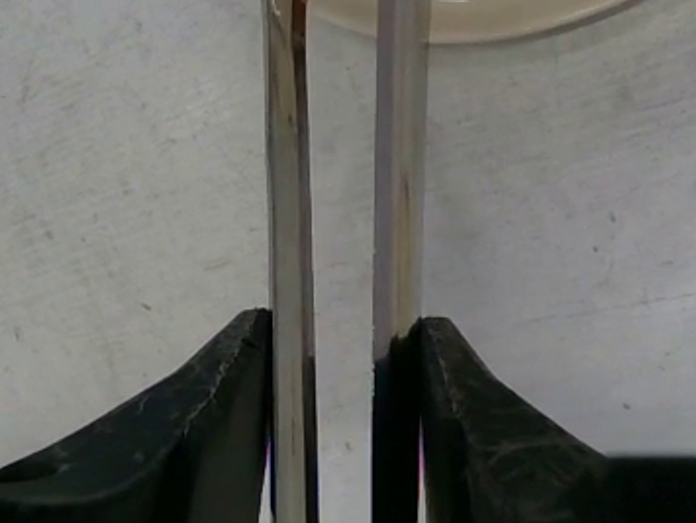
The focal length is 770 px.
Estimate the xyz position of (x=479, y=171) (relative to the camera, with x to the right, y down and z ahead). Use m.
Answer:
(0.039, -0.027, 0.227)

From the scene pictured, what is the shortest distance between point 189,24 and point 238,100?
0.029m

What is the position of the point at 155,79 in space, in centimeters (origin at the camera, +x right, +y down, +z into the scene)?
(-6.4, -6.1, 25.8)

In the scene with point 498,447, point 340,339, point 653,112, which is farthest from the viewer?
point 340,339

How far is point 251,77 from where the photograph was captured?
0.805ft

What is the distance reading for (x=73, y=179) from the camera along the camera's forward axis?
0.283 m

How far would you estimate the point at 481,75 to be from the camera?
0.219 metres

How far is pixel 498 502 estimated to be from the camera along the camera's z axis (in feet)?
0.198

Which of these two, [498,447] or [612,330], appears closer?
[498,447]

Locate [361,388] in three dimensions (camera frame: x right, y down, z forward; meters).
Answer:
(0.005, 0.043, 0.264)

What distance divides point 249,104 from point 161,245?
0.209 ft

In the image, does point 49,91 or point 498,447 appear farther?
point 49,91

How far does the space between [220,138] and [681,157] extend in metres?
0.143

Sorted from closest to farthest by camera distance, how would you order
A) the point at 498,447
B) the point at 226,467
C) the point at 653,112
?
the point at 498,447 < the point at 226,467 < the point at 653,112

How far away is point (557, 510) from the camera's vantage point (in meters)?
0.042

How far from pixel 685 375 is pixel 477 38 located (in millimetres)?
114

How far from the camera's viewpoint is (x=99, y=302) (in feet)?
0.971

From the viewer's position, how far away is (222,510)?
0.102 metres

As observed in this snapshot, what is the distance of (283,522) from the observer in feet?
0.491

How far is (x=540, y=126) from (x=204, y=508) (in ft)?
0.518

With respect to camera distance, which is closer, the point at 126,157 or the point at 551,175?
the point at 551,175

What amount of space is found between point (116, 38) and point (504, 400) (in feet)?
0.690

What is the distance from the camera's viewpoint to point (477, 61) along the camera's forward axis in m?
0.218
